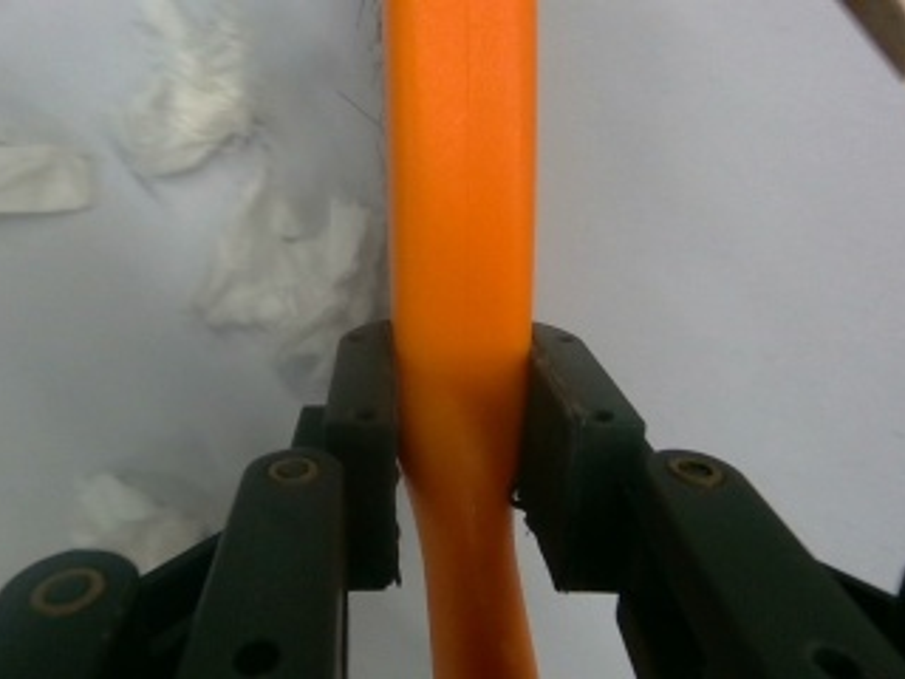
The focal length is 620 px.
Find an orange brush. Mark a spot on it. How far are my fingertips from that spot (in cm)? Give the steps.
Where the fingertips would meet: at (449, 374), depth ≈ 11.2 cm
Orange brush: at (462, 284), depth ≈ 9.0 cm
Forward = object depth - fingertip depth = 9.0 - 11.2 = -2.2 cm
Right of the fingertips ≈ 0.0 cm
Down from the fingertips ≈ -1.4 cm
Straight-line distance = √(forward² + right² + down²) = √((-2.2)² + 0.0² + (-1.4)²) = 2.6 cm
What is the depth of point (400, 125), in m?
0.087
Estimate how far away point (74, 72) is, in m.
0.162
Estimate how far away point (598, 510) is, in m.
0.077
